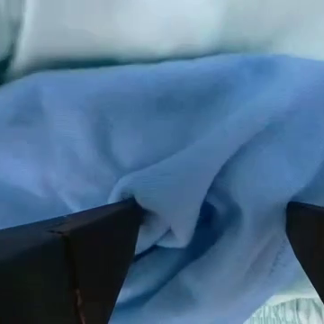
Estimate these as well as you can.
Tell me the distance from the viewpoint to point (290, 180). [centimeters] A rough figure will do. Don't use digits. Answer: Ten centimetres
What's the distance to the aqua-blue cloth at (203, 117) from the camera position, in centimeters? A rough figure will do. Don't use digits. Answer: Ten centimetres
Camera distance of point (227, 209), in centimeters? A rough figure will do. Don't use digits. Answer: Ten centimetres
